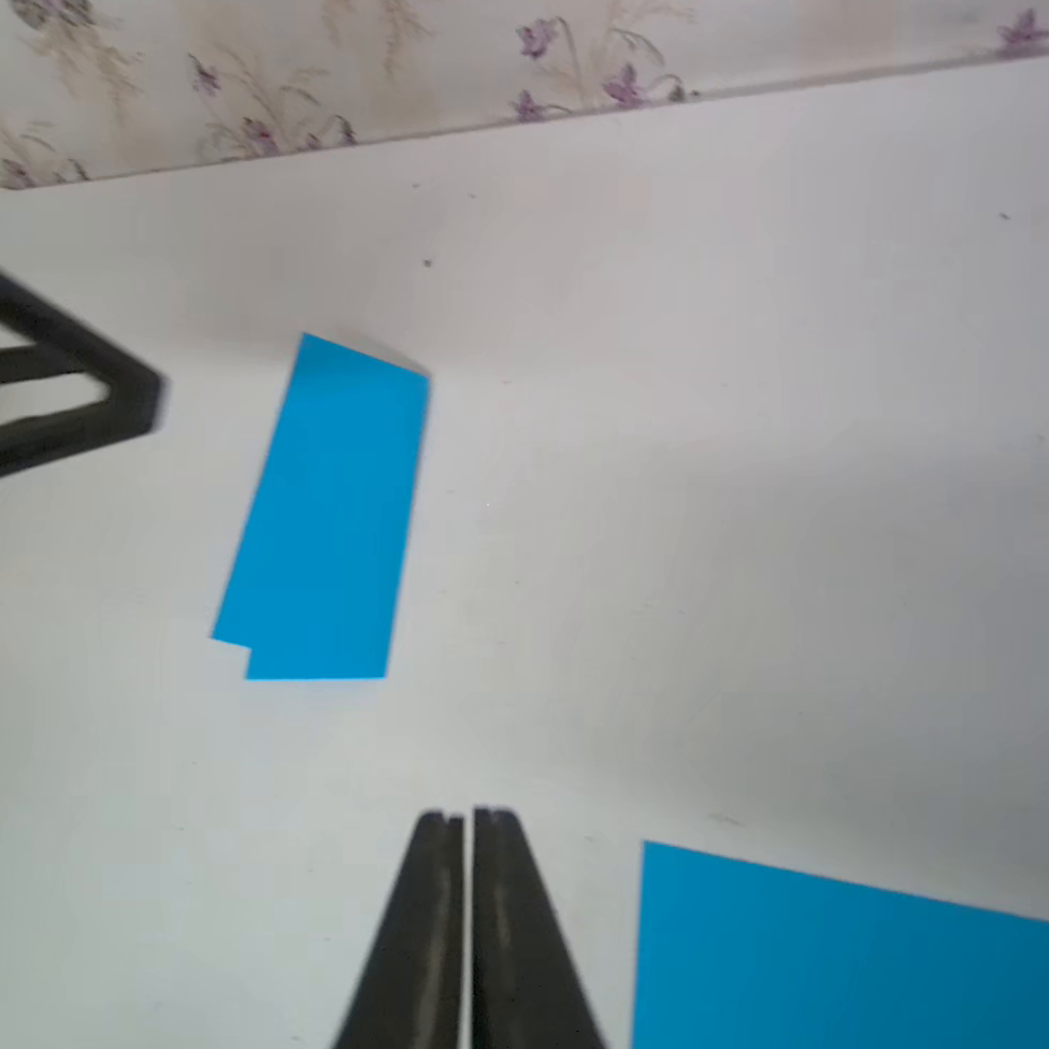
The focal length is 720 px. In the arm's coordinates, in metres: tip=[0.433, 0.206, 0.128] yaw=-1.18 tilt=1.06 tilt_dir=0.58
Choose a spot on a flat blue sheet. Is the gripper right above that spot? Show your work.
Flat blue sheet: at (900, 982)
Going straight down, the gripper lands at: (600, 893)
Offset right in the image ≈ 0.070 m
Offset up in the image ≈ -0.017 m
Image right, in the arm's axes = (cos(yaw), sin(yaw)) = (cos(-1.18), sin(-1.18)) = (0.381, -0.925)
Image up, in the arm's axes = (-sin(yaw), cos(yaw)) = (0.925, 0.381)
Move = offset right · image right + offset up · image up = 0.070 · (0.381, -0.925) + (-0.017) · (0.925, 0.381) = (0.011, -0.071) m
Goal = tip + move = (0.433, 0.206) + (0.011, -0.071) = (0.444, 0.135) m
Distance to move = √(0.011² + (-0.071)²) = 0.072 m
Lined up (within 0.02 m)? 0.072 ≥ 0.02, so no
